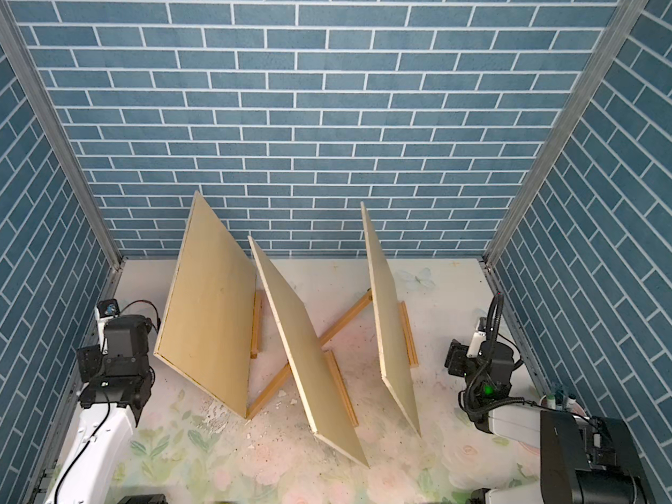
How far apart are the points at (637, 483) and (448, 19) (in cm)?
82.4
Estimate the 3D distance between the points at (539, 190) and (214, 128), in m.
0.860
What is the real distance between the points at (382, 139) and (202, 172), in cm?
46.5
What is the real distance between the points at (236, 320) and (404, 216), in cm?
57.3
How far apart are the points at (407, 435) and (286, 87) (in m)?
0.823
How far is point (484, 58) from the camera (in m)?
0.830
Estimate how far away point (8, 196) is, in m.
0.795
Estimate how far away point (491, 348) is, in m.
0.740
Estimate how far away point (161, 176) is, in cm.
104.9
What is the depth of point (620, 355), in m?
0.786
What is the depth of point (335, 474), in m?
0.830
